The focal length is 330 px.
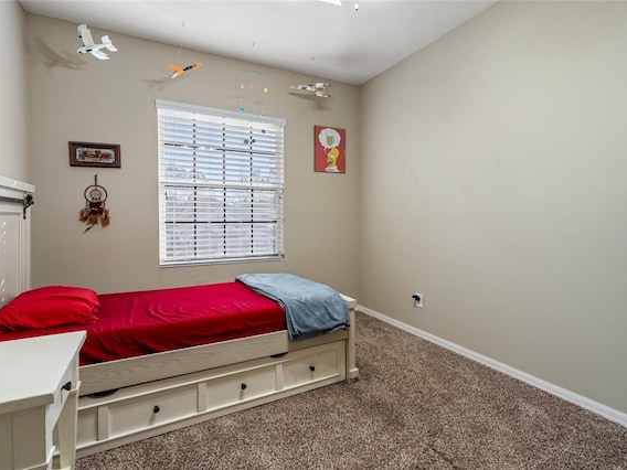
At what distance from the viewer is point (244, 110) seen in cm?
321

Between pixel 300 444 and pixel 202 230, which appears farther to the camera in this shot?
pixel 202 230

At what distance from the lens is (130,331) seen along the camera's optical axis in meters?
1.65

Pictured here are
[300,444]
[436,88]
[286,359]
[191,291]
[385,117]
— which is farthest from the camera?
[385,117]

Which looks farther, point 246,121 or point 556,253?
point 246,121

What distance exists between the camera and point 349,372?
2216 mm

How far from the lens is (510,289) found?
92.6 inches

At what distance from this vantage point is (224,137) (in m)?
3.18

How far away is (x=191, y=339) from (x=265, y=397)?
600mm

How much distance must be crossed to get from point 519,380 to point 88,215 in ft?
11.5

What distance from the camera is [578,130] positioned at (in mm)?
1954

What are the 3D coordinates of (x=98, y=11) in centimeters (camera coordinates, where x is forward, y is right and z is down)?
(244, -160, -167)

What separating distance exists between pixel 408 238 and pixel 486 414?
1.69m

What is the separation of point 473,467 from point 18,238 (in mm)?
2937

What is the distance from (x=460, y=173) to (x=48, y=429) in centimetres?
285

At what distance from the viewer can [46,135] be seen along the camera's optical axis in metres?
2.53

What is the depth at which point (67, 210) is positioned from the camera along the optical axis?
2597 mm

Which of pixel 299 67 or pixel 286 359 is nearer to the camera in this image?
pixel 286 359

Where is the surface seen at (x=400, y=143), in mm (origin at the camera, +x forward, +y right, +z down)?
(3321, 887, -932)

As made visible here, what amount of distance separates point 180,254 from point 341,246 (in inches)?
69.3

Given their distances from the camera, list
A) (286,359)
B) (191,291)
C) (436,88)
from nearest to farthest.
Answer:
(286,359)
(191,291)
(436,88)

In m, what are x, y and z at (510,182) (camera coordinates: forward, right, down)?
(2.34, 1.42, -0.38)

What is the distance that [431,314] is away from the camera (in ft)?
9.84
